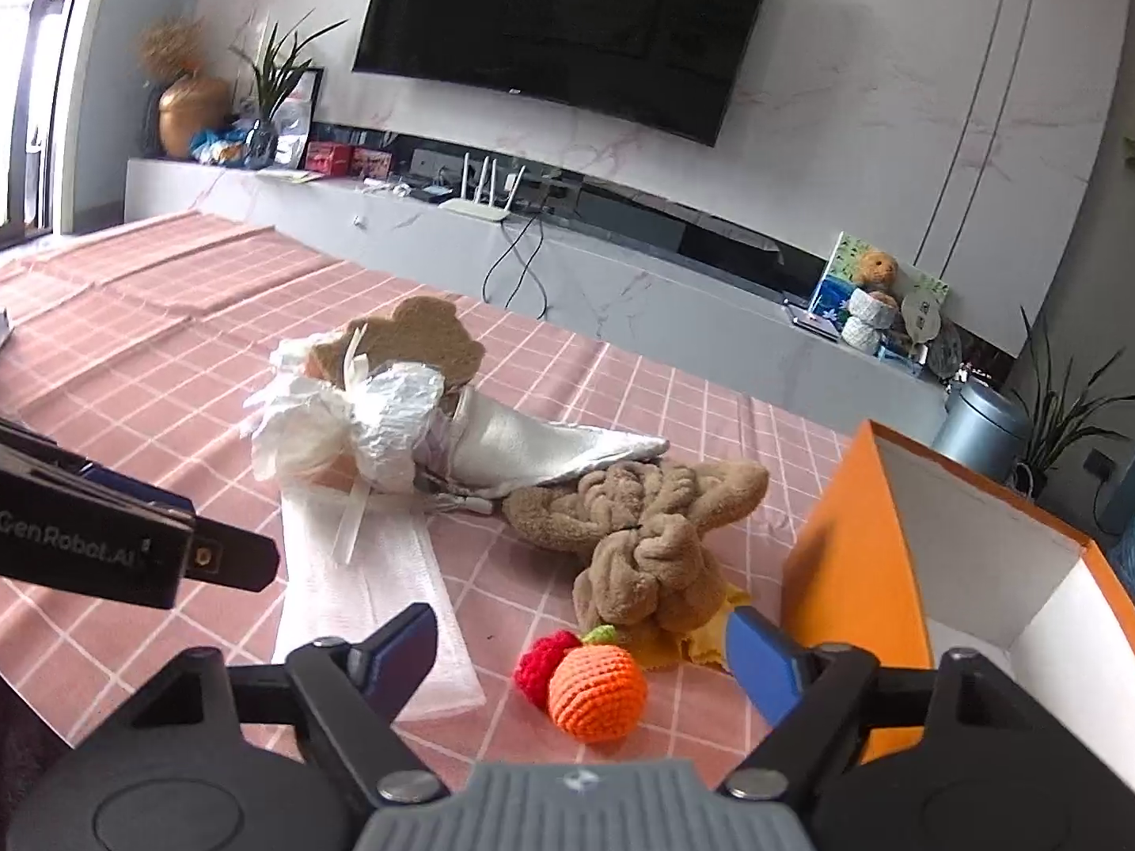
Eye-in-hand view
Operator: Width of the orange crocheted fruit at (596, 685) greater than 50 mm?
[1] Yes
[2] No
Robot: 2
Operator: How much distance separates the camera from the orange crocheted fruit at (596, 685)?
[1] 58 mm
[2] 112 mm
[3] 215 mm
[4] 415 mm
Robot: 3
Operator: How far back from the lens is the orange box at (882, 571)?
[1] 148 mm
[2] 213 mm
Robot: 2
